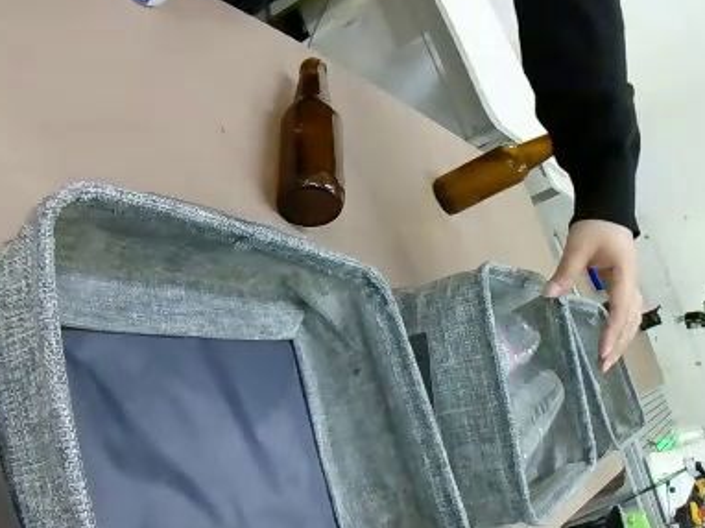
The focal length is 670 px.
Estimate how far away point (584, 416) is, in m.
0.759
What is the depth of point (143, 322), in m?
0.362
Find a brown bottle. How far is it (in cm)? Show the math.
Location: (310, 192)
Edge pixels: (281, 143), (340, 143)
Apparent size = 340 − 281 = 59 px
Actual size ≈ 4.9 cm
Depth = focal length × actual size / apparent size = 670 × 4.9 / 59 = 55.6 cm
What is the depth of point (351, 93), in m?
0.734
